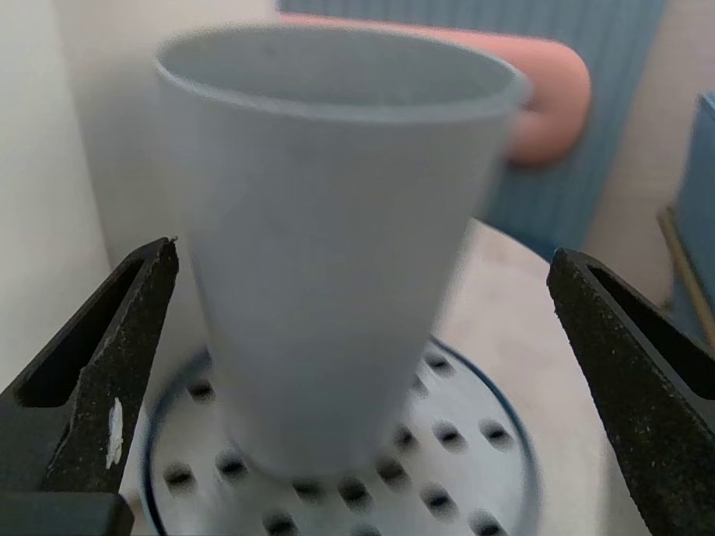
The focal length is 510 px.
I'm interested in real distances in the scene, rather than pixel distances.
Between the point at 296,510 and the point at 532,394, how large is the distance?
0.161 m

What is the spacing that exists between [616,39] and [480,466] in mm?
943

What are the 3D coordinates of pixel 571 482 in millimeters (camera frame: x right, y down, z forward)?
(93, 94, 224)

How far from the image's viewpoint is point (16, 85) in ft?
0.354

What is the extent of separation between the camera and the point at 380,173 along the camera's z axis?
0.300 feet

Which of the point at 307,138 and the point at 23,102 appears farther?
the point at 23,102

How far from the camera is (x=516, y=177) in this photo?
1.058 m

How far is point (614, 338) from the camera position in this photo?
10.7cm

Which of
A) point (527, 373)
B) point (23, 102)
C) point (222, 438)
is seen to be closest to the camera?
point (23, 102)

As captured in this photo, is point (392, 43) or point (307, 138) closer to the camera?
point (307, 138)

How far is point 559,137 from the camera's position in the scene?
972 mm

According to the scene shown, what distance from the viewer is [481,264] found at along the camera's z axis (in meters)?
0.385

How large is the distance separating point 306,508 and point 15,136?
0.131m

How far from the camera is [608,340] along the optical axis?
109 millimetres

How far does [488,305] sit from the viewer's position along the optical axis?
0.340 m

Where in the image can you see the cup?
[325,245]

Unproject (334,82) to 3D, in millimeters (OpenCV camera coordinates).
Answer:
(-7, -55, 149)

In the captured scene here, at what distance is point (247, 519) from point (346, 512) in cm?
3.1
